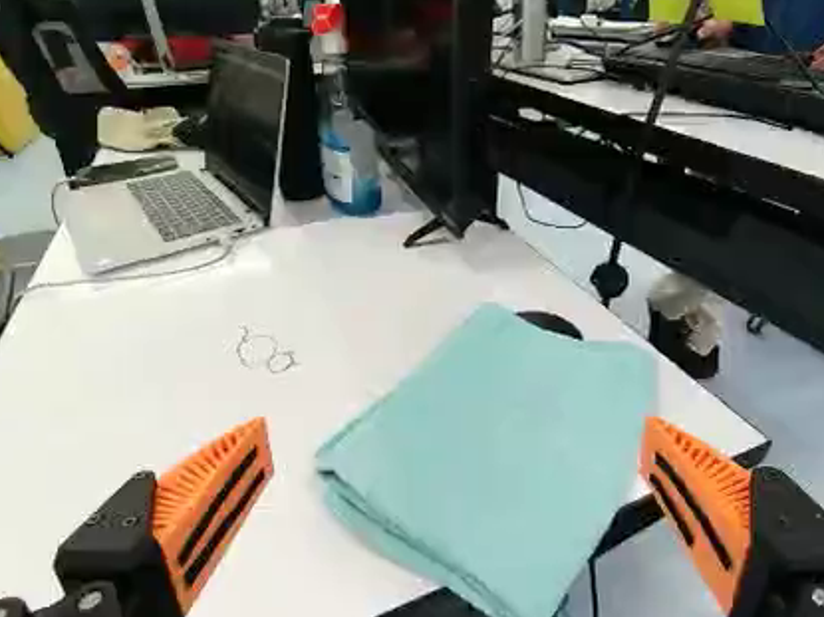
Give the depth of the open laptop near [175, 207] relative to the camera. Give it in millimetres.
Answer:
Roughly 709 mm
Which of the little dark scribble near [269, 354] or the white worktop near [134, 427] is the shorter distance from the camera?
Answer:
The white worktop
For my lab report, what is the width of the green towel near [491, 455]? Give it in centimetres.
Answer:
Roughly 18.6 cm
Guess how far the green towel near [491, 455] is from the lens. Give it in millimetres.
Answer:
Roughly 343 mm
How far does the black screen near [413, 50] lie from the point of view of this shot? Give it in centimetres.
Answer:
Roughly 55.0 cm
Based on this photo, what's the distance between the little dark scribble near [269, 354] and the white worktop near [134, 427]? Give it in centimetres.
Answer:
Roughly 12.2 cm
